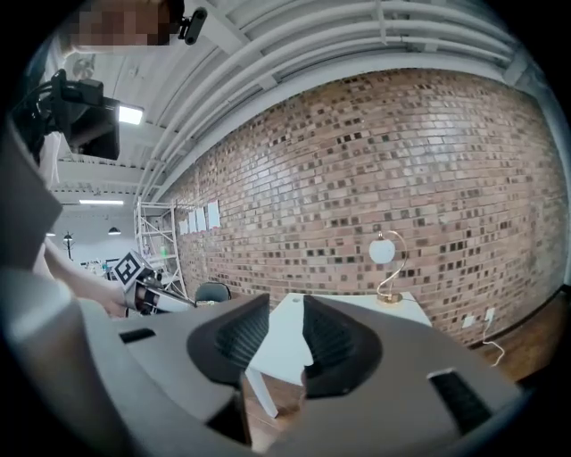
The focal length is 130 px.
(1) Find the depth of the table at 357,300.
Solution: Seen from the camera, the table at 357,300 lies at a depth of 69.4 centimetres.
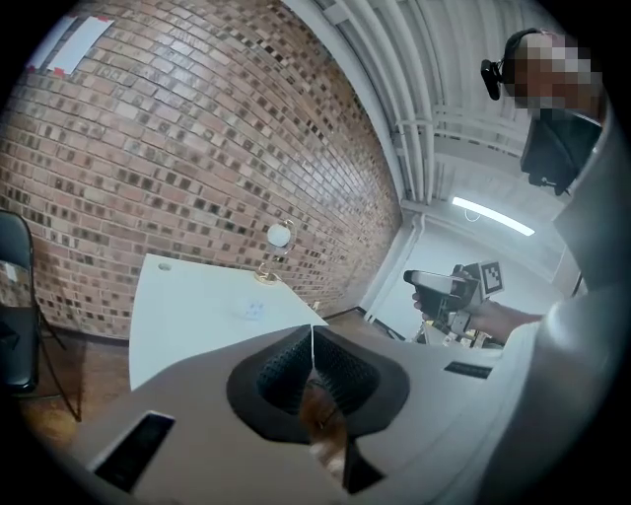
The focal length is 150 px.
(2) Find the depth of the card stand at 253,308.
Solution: Seen from the camera, the card stand at 253,308 lies at a depth of 52.0 centimetres.
